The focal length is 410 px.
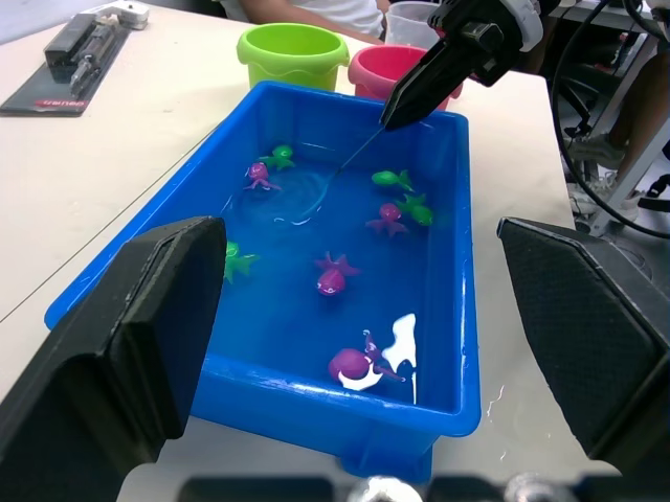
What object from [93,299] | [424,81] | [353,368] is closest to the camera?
[93,299]

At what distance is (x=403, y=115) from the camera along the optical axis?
310mm

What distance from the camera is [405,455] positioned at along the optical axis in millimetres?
182

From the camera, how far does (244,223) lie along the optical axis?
0.314 m

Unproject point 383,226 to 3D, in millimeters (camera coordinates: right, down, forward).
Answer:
(40, -19, 319)

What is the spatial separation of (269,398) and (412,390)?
90 mm

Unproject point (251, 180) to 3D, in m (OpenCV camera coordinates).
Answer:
(-0.067, -0.060, 0.346)

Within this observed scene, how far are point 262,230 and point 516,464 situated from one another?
0.716 ft

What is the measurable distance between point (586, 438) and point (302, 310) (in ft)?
0.646

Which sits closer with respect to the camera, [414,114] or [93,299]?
[93,299]

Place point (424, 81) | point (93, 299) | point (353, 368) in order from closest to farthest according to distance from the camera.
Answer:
1. point (93, 299)
2. point (353, 368)
3. point (424, 81)

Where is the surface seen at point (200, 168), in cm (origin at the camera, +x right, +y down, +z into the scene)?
(-8.3, -5.2, 25.8)

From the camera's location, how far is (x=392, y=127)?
1.056 feet

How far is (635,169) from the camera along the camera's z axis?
114.8cm

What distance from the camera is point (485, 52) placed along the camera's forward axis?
25.4 cm

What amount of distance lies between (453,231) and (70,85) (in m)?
0.477

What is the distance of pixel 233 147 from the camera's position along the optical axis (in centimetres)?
30.4

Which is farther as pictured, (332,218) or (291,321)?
(332,218)

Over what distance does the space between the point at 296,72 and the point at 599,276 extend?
36.3 centimetres

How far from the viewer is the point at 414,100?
296 mm

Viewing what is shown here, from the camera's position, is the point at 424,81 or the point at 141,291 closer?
the point at 141,291

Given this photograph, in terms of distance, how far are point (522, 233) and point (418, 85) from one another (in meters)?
0.228

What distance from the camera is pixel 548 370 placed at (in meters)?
0.079
